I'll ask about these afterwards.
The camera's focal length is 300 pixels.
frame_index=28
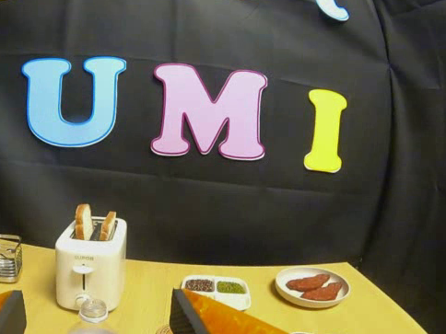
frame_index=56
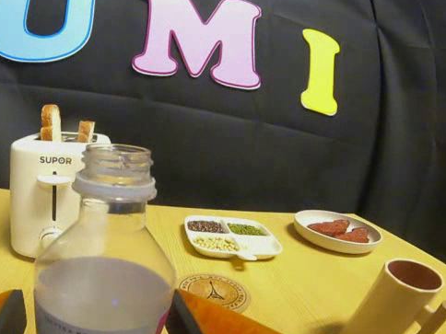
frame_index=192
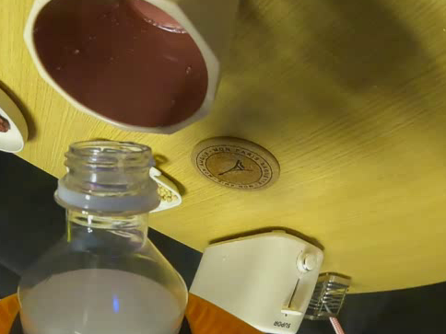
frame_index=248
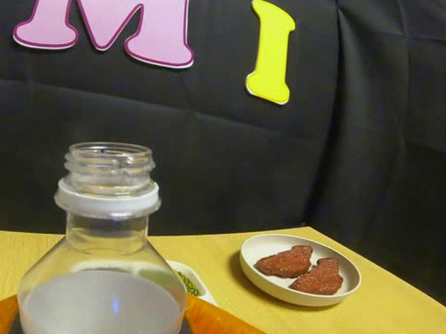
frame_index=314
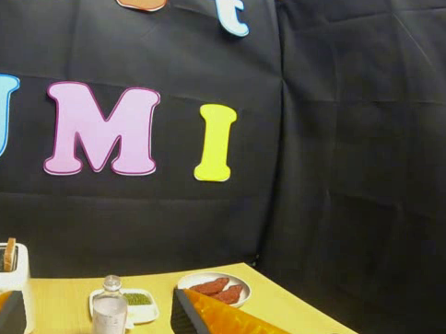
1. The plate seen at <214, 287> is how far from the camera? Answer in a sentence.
From the lens, the plate seen at <214, 287> is about 0.763 metres away.
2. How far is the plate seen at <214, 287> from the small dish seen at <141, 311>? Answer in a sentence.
Measured point to point, the plate seen at <214, 287> and the small dish seen at <141, 311> are 0.229 metres apart.
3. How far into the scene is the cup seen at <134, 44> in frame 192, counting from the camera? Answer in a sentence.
Looking through the camera, the cup seen at <134, 44> in frame 192 is about 0.165 metres away.
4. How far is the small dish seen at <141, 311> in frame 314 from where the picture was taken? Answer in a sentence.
The depth of the small dish seen at <141, 311> in frame 314 is 0.598 metres.
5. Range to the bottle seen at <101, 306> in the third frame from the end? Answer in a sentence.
The camera sees the bottle seen at <101, 306> in the third frame from the end at a depth of 0.077 metres.
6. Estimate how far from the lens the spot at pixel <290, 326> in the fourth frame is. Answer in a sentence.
The estimated depth of the spot at pixel <290, 326> in the fourth frame from the camera is 0.299 metres.
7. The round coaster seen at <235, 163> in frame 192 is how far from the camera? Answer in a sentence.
Along the camera's viewing axis, the round coaster seen at <235, 163> in frame 192 is 0.329 metres out.
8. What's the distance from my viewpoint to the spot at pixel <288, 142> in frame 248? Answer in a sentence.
Measured from the camera, the spot at pixel <288, 142> in frame 248 is 0.819 metres away.
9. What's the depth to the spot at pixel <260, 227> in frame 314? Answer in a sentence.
The photo places the spot at pixel <260, 227> in frame 314 at a depth of 1.278 metres.
